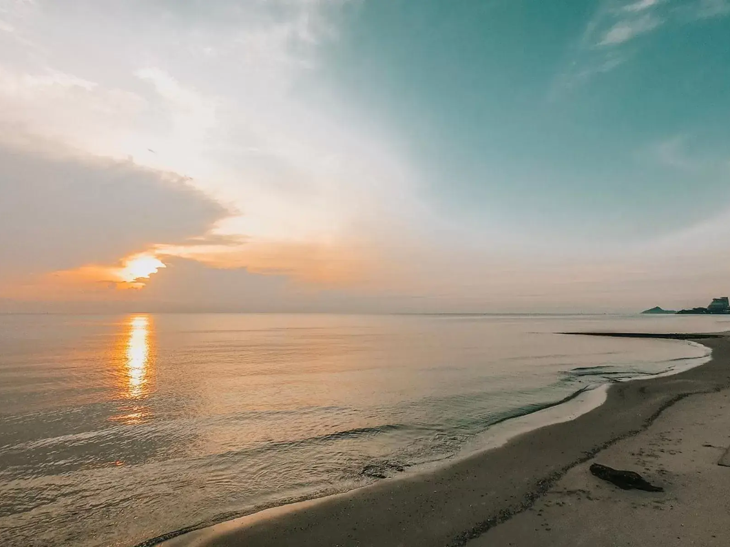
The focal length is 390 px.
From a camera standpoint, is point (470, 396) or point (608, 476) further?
point (470, 396)

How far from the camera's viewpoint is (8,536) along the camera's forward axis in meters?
10.8

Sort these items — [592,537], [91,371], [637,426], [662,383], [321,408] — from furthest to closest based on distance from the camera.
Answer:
[91,371] → [662,383] → [321,408] → [637,426] → [592,537]

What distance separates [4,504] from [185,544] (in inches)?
306

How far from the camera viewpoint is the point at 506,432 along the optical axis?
1969 cm

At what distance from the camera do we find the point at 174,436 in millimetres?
20294

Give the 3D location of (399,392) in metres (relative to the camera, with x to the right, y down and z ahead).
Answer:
(2.75, 9.65, 31.61)

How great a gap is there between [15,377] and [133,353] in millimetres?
31736

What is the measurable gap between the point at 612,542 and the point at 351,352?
210 feet

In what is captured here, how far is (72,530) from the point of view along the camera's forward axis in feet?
35.9

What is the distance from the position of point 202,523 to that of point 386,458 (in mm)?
7645

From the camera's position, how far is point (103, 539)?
10.4 metres

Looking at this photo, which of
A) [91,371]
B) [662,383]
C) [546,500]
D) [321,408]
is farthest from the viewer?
[91,371]

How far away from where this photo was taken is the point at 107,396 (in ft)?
104

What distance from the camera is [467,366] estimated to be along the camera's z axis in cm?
4728

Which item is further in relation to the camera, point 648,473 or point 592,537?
point 648,473

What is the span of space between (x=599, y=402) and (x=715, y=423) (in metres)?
7.62

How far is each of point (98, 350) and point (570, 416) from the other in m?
85.1

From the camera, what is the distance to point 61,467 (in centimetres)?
1602

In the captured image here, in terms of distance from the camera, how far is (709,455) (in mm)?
13570

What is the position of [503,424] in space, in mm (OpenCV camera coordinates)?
(7513, 8274, 21436)

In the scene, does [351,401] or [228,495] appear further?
[351,401]

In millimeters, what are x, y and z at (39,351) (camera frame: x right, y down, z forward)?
(-59600, 14449, 72111)
